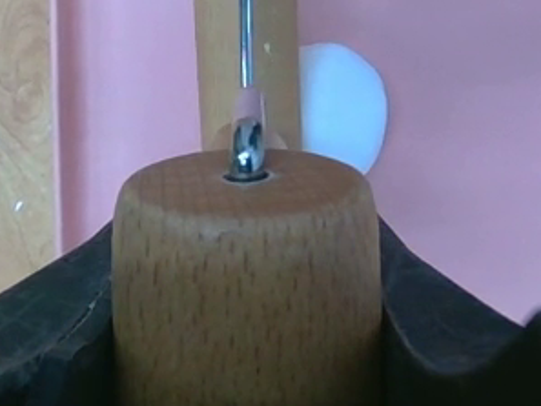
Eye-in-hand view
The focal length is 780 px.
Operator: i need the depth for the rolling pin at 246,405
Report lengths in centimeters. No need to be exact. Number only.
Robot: 8
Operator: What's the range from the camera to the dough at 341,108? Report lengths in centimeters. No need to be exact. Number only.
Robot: 27
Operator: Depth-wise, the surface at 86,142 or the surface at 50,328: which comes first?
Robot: surface at 50,328
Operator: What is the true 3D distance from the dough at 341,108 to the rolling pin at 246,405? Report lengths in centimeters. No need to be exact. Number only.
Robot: 20
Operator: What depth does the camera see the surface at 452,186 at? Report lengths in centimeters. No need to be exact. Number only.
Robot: 29
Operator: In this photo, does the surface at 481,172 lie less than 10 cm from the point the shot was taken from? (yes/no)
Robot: no
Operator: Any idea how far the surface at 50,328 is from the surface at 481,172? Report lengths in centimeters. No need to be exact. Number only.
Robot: 23
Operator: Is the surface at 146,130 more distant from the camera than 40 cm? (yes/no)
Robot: no
